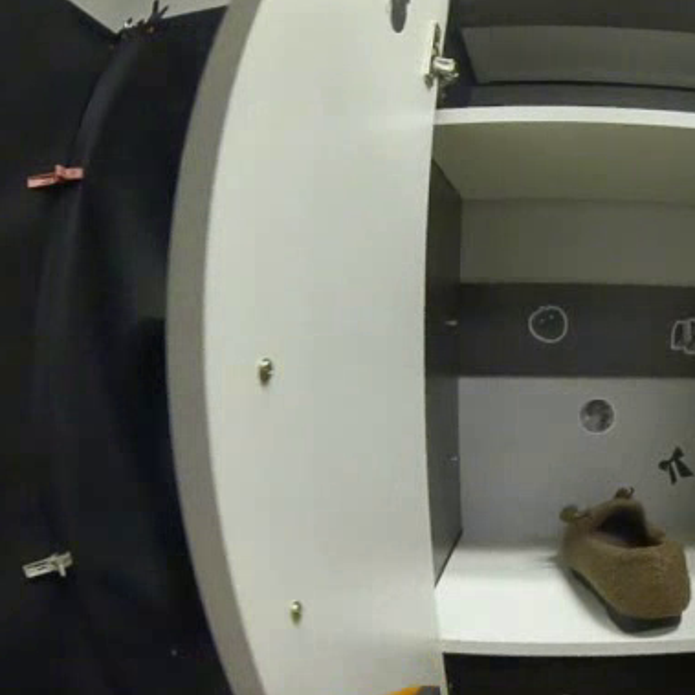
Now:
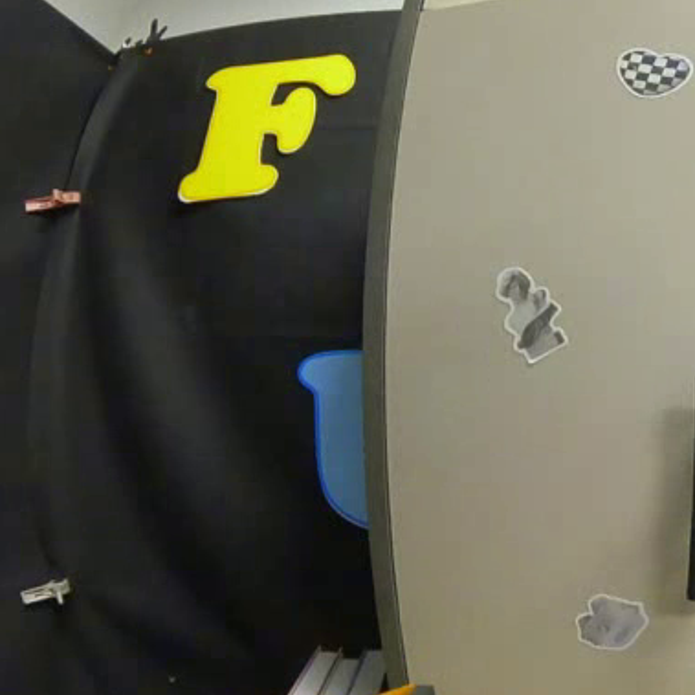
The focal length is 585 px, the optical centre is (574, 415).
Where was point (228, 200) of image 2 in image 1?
hidden
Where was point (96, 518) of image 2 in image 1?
[99, 492]
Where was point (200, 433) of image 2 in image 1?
hidden
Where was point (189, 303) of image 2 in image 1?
hidden
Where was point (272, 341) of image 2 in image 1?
hidden
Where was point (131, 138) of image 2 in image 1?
[132, 114]
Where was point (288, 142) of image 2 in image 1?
hidden
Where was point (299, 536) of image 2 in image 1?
hidden
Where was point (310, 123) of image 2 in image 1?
hidden
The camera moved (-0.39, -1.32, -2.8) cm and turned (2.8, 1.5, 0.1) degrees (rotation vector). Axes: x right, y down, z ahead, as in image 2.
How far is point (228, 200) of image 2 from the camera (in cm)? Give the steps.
Same point in image 1: hidden, so can't triangulate
Estimated depth ≈ 84.5 cm
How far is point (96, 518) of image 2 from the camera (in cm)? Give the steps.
Same point in image 1: (99, 492)
Lens distortion: too large to triangulate
Estimated depth ≈ 74.3 cm
